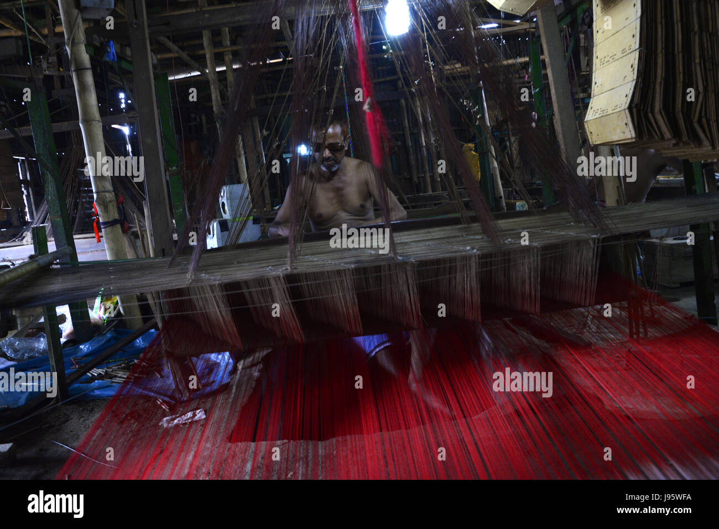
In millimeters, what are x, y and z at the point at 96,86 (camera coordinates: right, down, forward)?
(-3536, -2395, 6074)

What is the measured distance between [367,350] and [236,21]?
2426mm

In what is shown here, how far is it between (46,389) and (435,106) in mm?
3680

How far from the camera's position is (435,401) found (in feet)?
5.32

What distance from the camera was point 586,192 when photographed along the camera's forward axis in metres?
1.97

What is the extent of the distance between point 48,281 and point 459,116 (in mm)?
12212

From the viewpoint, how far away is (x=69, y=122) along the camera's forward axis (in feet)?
25.4

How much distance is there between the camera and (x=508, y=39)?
11055 millimetres

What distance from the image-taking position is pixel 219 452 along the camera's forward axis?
5.09ft

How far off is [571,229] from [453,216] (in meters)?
1.65

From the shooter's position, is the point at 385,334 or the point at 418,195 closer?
the point at 385,334

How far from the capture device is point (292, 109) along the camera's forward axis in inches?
68.3

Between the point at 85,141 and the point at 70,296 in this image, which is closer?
the point at 70,296

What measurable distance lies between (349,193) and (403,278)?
8.55 feet

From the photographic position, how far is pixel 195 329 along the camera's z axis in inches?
76.7

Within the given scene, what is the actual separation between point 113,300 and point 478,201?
4978 mm

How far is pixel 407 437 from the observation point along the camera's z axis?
4.88 ft

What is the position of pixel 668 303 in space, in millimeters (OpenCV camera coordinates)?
(1341, 170, 1958)

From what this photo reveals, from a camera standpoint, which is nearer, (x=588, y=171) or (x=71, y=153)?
(x=588, y=171)

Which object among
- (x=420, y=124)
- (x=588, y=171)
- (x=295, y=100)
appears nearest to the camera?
(x=295, y=100)

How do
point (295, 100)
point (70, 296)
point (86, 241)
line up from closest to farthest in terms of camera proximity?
point (70, 296), point (295, 100), point (86, 241)

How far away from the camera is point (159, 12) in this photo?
8289 mm

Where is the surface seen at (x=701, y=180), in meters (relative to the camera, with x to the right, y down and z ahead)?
(2.25, -0.55, 2.97)
